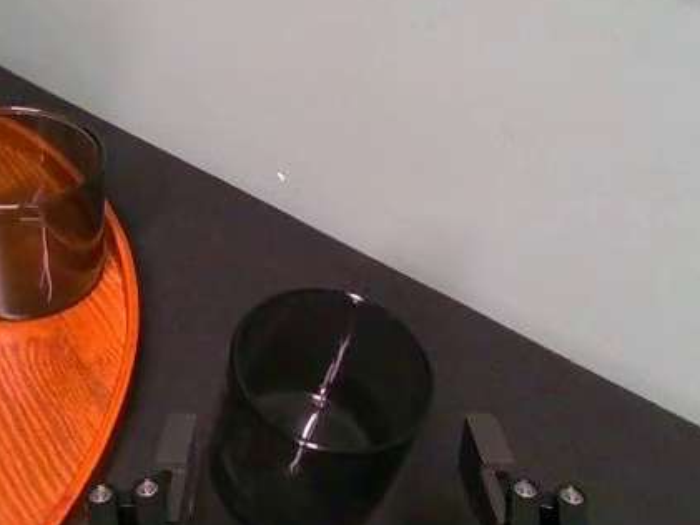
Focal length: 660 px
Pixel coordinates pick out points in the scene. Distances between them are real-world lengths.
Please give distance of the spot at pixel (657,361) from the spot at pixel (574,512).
191 mm
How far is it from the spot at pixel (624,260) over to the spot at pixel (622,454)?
85 mm
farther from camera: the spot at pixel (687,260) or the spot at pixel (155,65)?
the spot at pixel (155,65)
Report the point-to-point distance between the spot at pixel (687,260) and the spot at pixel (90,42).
339 mm
